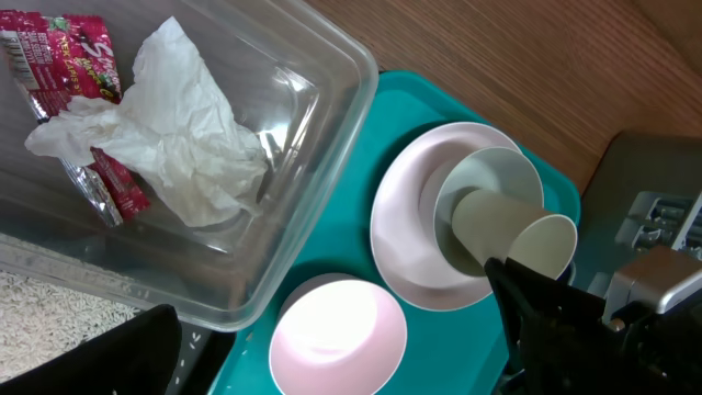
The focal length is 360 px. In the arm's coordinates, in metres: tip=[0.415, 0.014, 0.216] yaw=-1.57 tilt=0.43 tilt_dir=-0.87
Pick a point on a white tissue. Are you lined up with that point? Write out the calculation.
White tissue: at (171, 133)
Where the gripper would land: (264, 192)
Error right in the picture ≈ -0.063 m
Error up in the picture ≈ 0.049 m
Picture right, in the arm's axes = (cos(yaw), sin(yaw)) = (cos(-1.57), sin(-1.57)) = (0.001, -1.000)
Picture up, in the arm's axes = (-sin(yaw), cos(yaw)) = (1.000, 0.001)
Move = error right · picture right + error up · picture up = -0.063 · (0.001, -1.000) + 0.049 · (1.000, 0.001) = (0.049, 0.063) m
Target = tip + move = (0.415, 0.014) + (0.049, 0.063) = (0.464, 0.077) m
Length of the move = √(0.049² + 0.063²) = 0.080 m
Lined up (within 0.02 m)? 0.080 ≥ 0.02, so no
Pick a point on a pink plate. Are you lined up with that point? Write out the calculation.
Pink plate: at (418, 273)
Where the gripper would land: (264, 192)
Error right in the picture ≈ 0.147 m
Error up in the picture ≈ -0.087 m
Picture right, in the arm's axes = (cos(yaw), sin(yaw)) = (cos(-1.57), sin(-1.57)) = (0.001, -1.000)
Picture up, in the arm's axes = (-sin(yaw), cos(yaw)) = (1.000, 0.001)
Move = error right · picture right + error up · picture up = 0.147 · (0.001, -1.000) + (-0.087) · (1.000, 0.001) = (-0.087, -0.147) m
Target = tip + move = (0.415, 0.014) + (-0.087, -0.147) = (0.328, -0.133) m
Length of the move = √((-0.087)² + (-0.147)²) = 0.171 m
Lined up (within 0.02 m)? 0.171 ≥ 0.02, so no
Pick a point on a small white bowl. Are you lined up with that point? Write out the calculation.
Small white bowl: at (340, 335)
Where the gripper would land: (264, 192)
Error right in the picture ≈ 0.066 m
Error up in the picture ≈ -0.139 m
Picture right, in the arm's axes = (cos(yaw), sin(yaw)) = (cos(-1.57), sin(-1.57)) = (0.001, -1.000)
Picture up, in the arm's axes = (-sin(yaw), cos(yaw)) = (1.000, 0.001)
Move = error right · picture right + error up · picture up = 0.066 · (0.001, -1.000) + (-0.139) · (1.000, 0.001) = (-0.139, -0.066) m
Target = tip + move = (0.415, 0.014) + (-0.139, -0.066) = (0.276, -0.052) m
Length of the move = √((-0.139)² + (-0.066)²) = 0.154 m
Lined up (within 0.02 m)? 0.154 ≥ 0.02, so no
